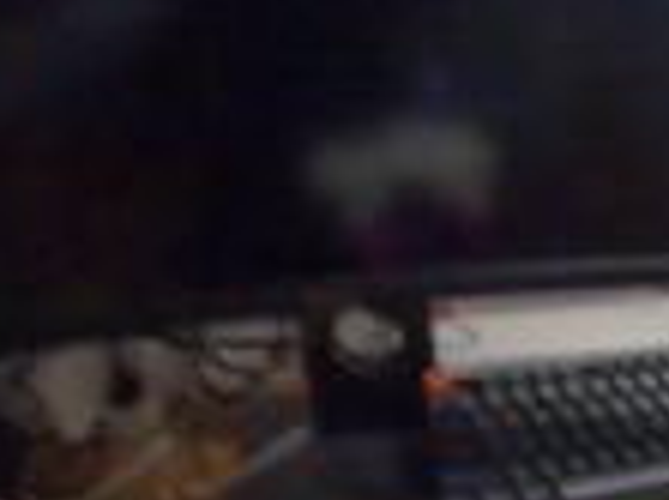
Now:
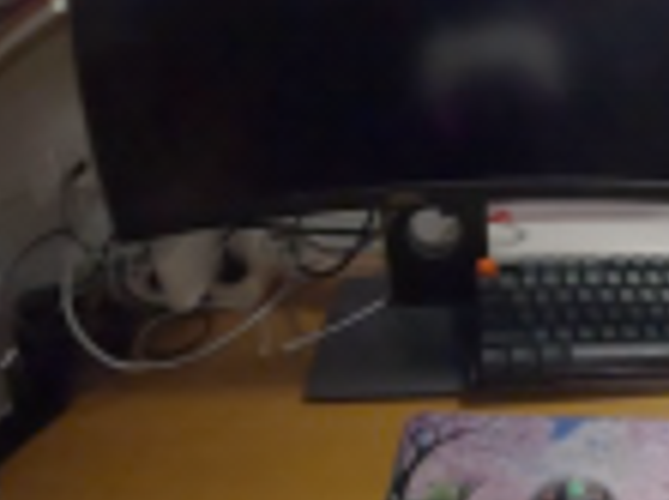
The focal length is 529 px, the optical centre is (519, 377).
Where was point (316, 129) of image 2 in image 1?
[201, 199]
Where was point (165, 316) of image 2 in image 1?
[54, 445]
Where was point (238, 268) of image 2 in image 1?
[132, 387]
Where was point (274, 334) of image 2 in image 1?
[176, 474]
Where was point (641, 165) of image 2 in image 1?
[653, 237]
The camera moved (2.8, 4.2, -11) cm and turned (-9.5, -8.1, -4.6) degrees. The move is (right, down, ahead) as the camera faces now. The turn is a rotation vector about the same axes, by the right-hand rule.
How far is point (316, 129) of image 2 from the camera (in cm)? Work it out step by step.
Match in image 1: (201, 199)
Lens distortion: too large to triangulate
Depth ≈ 31.7 cm
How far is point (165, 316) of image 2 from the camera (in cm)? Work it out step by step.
Match in image 1: (54, 445)
Lens distortion: too large to triangulate
Depth ≈ 56.6 cm
